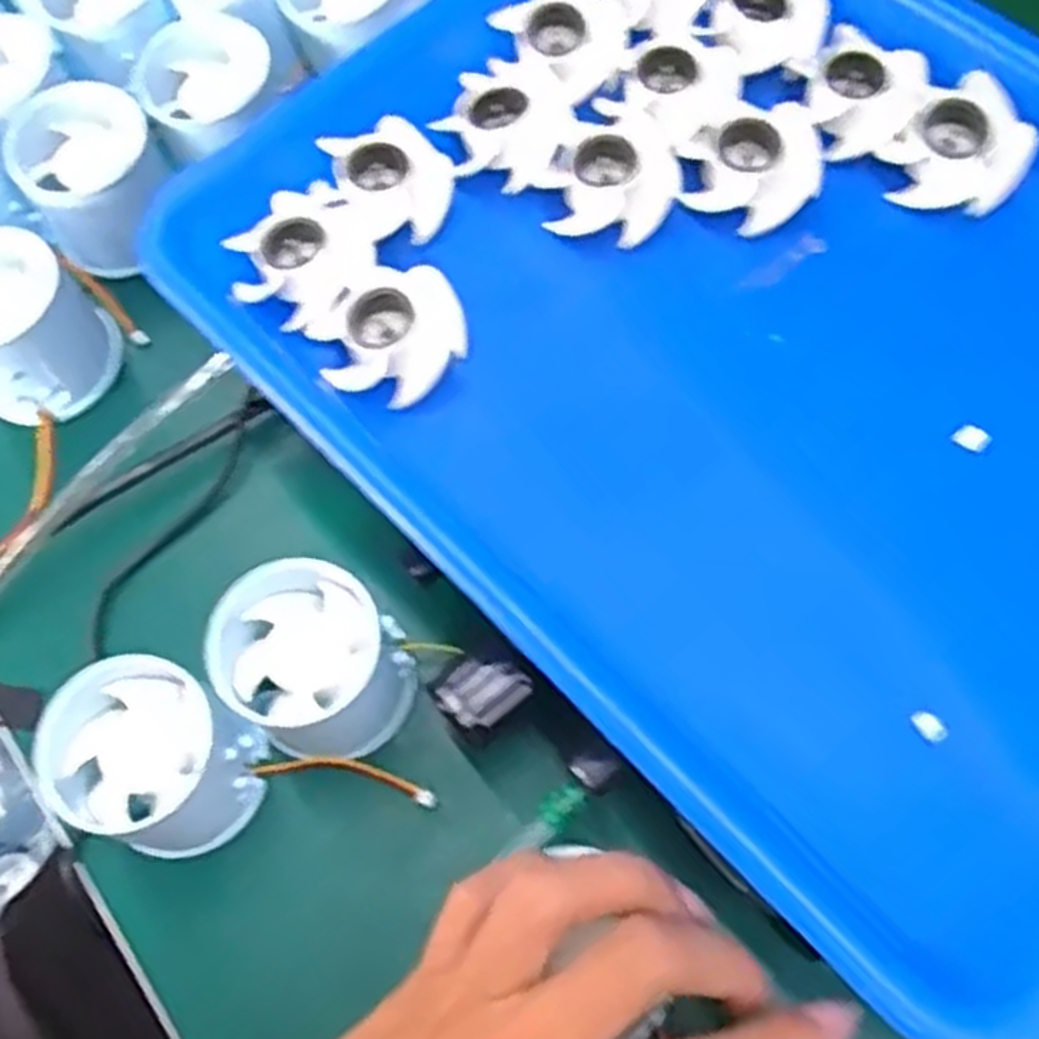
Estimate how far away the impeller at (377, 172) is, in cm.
34.8
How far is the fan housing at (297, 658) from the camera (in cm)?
34.4
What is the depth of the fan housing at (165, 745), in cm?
33.4
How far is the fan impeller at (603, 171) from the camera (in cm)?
34.0
